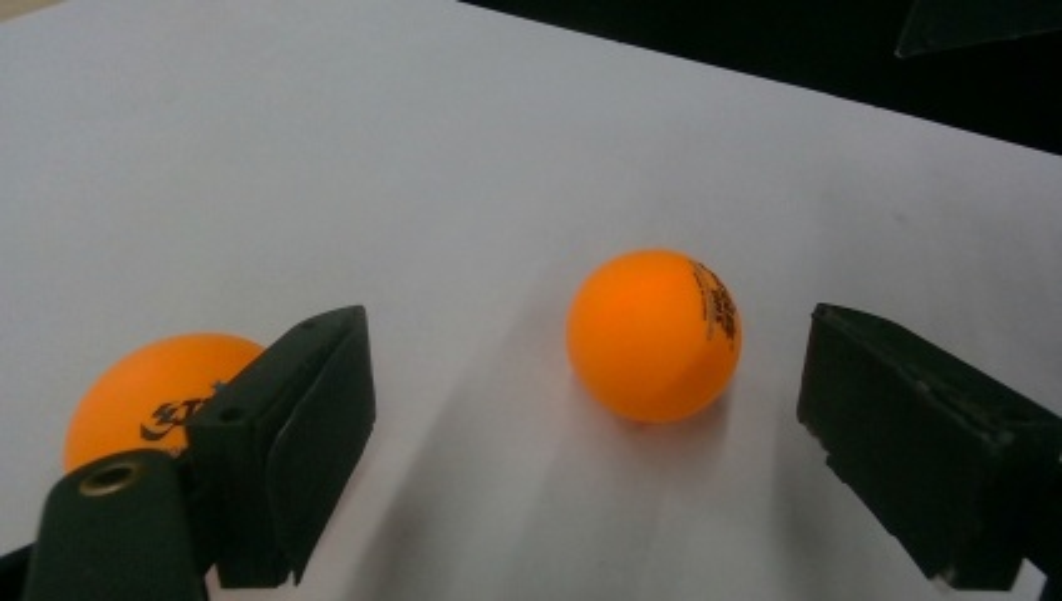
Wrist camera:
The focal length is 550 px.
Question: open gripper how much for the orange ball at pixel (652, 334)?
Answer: Close to 3.7 centimeters.

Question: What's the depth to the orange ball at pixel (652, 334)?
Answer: The orange ball at pixel (652, 334) sits about 11.0 centimeters away.

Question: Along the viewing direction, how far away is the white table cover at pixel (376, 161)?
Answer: That's 20.0 centimeters.

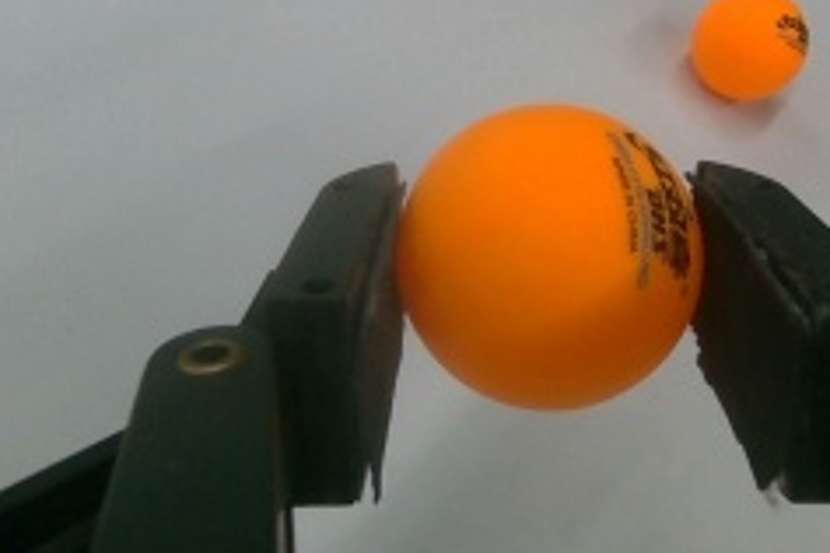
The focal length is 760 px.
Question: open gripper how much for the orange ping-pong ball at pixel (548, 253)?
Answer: Close to 3.3 centimeters.

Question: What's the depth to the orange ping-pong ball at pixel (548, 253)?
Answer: The orange ping-pong ball at pixel (548, 253) sits about 7.4 centimeters away.

